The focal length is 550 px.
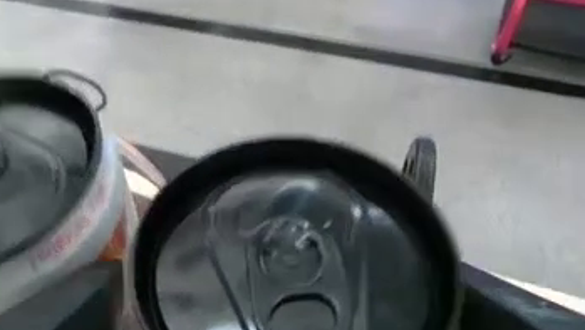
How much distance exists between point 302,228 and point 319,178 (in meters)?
0.012

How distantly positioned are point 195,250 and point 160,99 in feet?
5.243

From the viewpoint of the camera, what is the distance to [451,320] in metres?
0.091

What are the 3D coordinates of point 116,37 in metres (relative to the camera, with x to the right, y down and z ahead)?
(-0.608, -0.439, 1.838)

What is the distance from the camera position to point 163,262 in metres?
0.098

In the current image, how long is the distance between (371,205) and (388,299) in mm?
19

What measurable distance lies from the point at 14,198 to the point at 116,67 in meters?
1.745

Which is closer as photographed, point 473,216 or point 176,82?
point 473,216

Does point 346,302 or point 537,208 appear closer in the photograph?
point 346,302

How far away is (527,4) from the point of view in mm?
1574

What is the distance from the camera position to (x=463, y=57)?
1797 millimetres

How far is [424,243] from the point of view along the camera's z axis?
104 mm

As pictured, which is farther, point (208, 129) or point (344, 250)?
point (208, 129)

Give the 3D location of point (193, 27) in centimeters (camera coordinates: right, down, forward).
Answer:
(-34.6, -47.4, 188.2)

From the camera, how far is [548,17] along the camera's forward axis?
174.0 centimetres

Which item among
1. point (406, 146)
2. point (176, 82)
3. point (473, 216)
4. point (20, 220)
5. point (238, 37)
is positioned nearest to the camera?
point (20, 220)

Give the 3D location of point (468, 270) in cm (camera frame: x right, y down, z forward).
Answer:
(3.1, 1.9, 10.1)

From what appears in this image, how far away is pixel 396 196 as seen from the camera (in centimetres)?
10.7

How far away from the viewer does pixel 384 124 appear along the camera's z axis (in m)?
1.584

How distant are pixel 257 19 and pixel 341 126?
585 millimetres

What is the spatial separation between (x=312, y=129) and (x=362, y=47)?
41.7 cm

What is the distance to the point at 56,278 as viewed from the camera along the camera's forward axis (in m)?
0.090

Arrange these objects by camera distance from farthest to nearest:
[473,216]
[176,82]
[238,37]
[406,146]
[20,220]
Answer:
[238,37]
[176,82]
[406,146]
[473,216]
[20,220]
